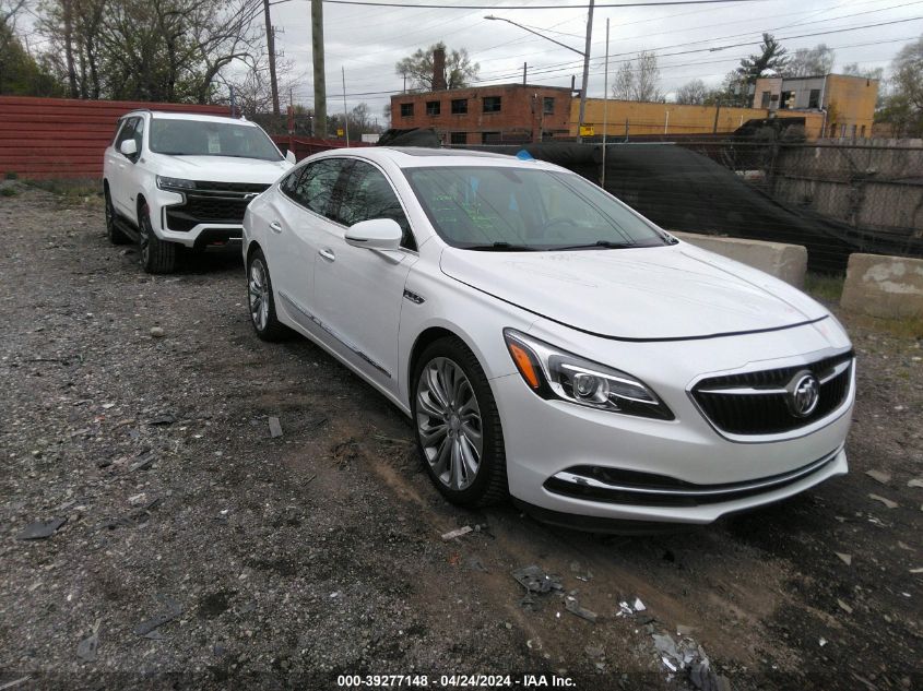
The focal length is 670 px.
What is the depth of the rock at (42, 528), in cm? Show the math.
Opposite edges: (18, 535), (63, 525)
True size ≈ 20.7 cm
Apparent size = √((63 - 18)² + (535 - 525)²) = 46 px
Depth = focal length × true size / apparent size = 670 × 20.7 / 46 = 301.5 cm
